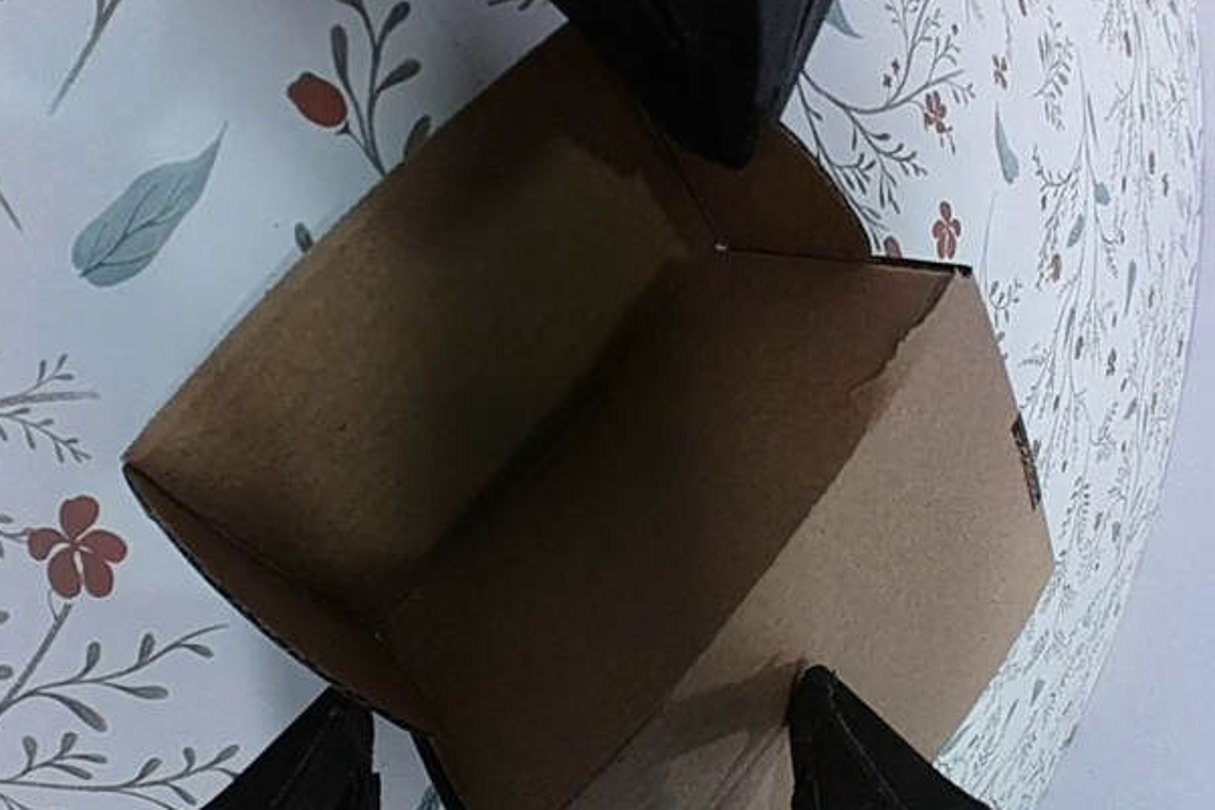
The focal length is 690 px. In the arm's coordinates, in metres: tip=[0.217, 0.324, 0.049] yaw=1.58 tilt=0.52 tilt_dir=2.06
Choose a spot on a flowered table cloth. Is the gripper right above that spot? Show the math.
Flowered table cloth: at (176, 65)
Spot straight below the gripper: (581, 710)
Gap right in the image ≈ -0.047 m
Gap up in the image ≈ 0.098 m
Image right, in the arm's axes = (cos(yaw), sin(yaw)) = (cos(1.58), sin(1.58)) = (-0.009, 1.000)
Image up, in the arm's axes = (-sin(yaw), cos(yaw)) = (-1.000, -0.009)
Move = gap right · image right + gap up · image up = -0.047 · (-0.009, 1.000) + 0.098 · (-1.000, -0.009) = (-0.098, -0.048) m
Target = tip + move = (0.217, 0.324) + (-0.098, -0.048) = (0.119, 0.276) m
Length of the move = √((-0.098)² + (-0.048)²) = 0.109 m
Lined up (within 0.02 m)? 0.109 ≥ 0.02, so no
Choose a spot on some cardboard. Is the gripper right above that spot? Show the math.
Cardboard: at (590, 441)
Spot straight below the gripper: (581, 710)
Gap right in the image ≈ 0.018 m
Gap up in the image ≈ 0.031 m
Image right, in the arm's axes = (cos(yaw), sin(yaw)) = (cos(1.58), sin(1.58)) = (-0.009, 1.000)
Image up, in the arm's axes = (-sin(yaw), cos(yaw)) = (-1.000, -0.009)
Move = gap right · image right + gap up · image up = 0.018 · (-0.009, 1.000) + 0.031 · (-1.000, -0.009) = (-0.031, 0.018) m
Target = tip + move = (0.217, 0.324) + (-0.031, 0.018) = (0.186, 0.342) m
Length of the move = √((-0.031)² + 0.018²) = 0.036 m
Lined up (within 0.02 m)? 0.036 ≥ 0.02, so no
